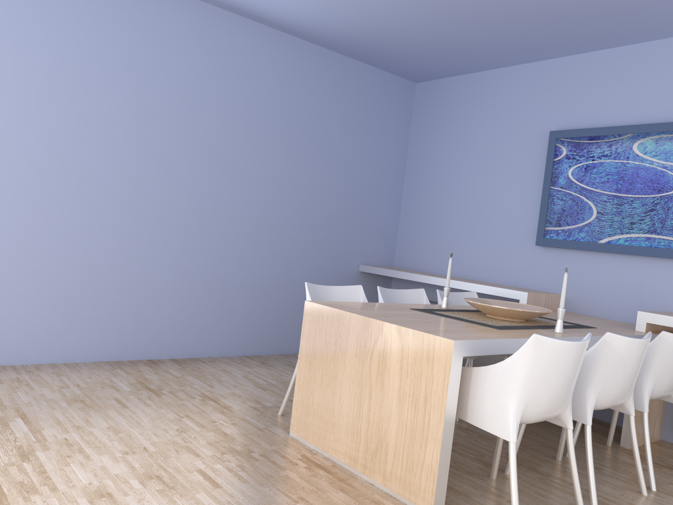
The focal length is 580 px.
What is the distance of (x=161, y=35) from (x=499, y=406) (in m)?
3.43

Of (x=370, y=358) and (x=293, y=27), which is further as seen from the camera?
(x=293, y=27)

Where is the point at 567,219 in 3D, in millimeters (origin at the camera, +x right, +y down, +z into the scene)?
(1742, -245, 4395)

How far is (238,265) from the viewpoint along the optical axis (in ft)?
15.6

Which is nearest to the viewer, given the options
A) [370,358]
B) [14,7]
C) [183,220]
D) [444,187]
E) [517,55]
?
[370,358]

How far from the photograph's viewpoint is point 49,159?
3792 mm

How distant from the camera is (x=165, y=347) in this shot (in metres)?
4.42

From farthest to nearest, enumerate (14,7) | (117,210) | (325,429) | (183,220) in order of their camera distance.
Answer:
(183,220) → (117,210) → (14,7) → (325,429)

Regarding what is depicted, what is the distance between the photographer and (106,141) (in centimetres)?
400

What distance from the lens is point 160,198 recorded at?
4284 mm

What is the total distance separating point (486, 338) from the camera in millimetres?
2464

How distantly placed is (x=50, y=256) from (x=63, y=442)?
5.31ft

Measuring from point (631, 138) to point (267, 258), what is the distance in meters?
2.91

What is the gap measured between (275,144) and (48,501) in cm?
334

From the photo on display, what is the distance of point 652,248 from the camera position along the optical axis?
12.8ft

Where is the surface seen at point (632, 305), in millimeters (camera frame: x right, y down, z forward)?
(2056, 367, 4048)

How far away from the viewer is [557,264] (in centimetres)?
450

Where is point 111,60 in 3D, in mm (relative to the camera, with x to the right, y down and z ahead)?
(-1535, -1307, 3975)

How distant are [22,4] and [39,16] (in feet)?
0.36

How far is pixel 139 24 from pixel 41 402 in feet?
8.48

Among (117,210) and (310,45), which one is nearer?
(117,210)

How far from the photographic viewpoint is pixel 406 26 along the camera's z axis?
4.36 meters

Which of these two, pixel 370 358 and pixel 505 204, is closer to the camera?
pixel 370 358
